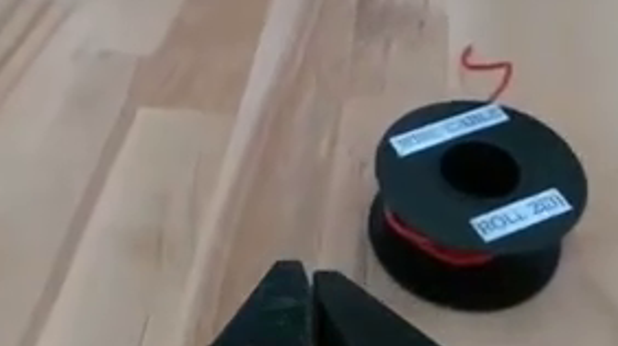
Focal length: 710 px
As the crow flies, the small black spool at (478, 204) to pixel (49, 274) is 15 cm.
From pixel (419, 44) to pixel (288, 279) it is 25 cm.
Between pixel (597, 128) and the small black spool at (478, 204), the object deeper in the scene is pixel (597, 128).
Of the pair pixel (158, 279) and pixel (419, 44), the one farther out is pixel (419, 44).
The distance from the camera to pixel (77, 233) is 26 cm.
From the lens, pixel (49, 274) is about 25 cm away.
